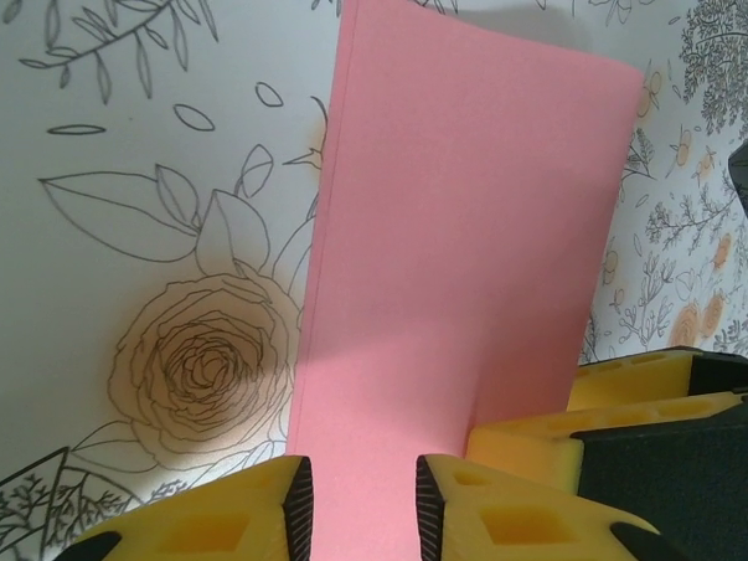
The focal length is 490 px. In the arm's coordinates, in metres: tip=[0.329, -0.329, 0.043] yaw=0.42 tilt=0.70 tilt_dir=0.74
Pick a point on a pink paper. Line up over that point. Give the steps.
Pink paper: pixel (463, 236)
Spot straight below the gripper: (296, 425)
Offset right in the picture ≈ 0.050 m
Offset up in the picture ≈ 0.040 m
Picture right, in the arm's axes = (cos(yaw), sin(yaw)) = (cos(0.42), sin(0.42)) = (0.913, 0.408)
Picture up, in the arm's axes = (-sin(yaw), cos(yaw)) = (-0.408, 0.913)
Move = offset right × picture right + offset up × picture up = 0.050 × (0.913, 0.408) + 0.040 × (-0.408, 0.913) = (0.029, 0.057) m
New position = tip + move = (0.329, -0.329) + (0.029, 0.057) = (0.358, -0.272) m
Distance to move = √(0.029² + 0.057²) = 0.064 m
Lined up to begin with (within 0.02 m)? 0.064 ≥ 0.02, so no
